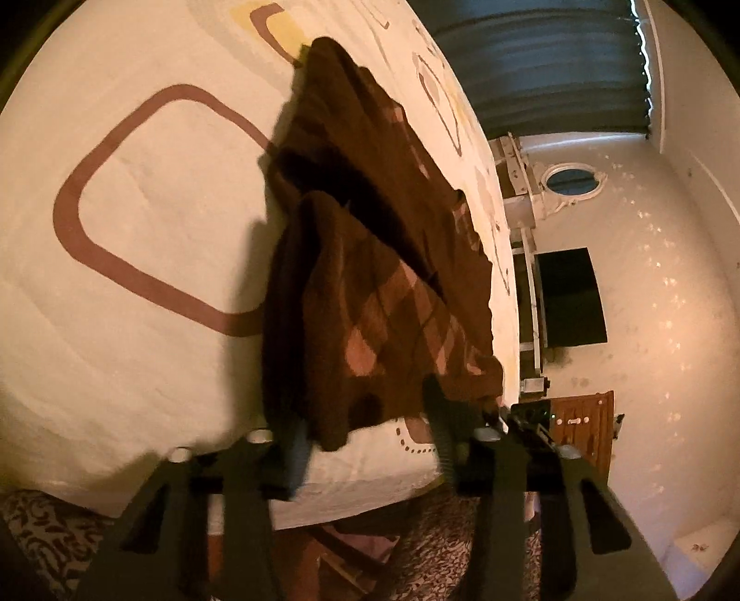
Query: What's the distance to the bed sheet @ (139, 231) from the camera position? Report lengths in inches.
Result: 2.6
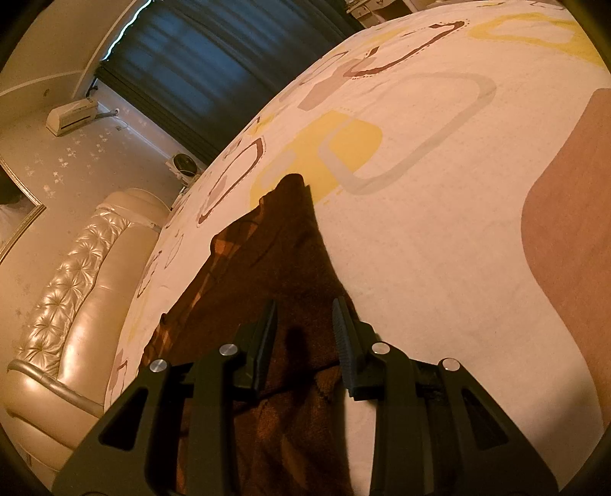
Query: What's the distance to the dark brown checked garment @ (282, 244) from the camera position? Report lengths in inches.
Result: 6.7
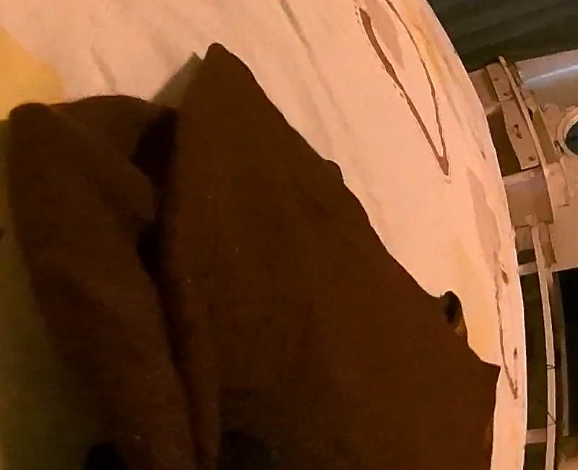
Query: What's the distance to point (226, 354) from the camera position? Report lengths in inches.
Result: 4.7
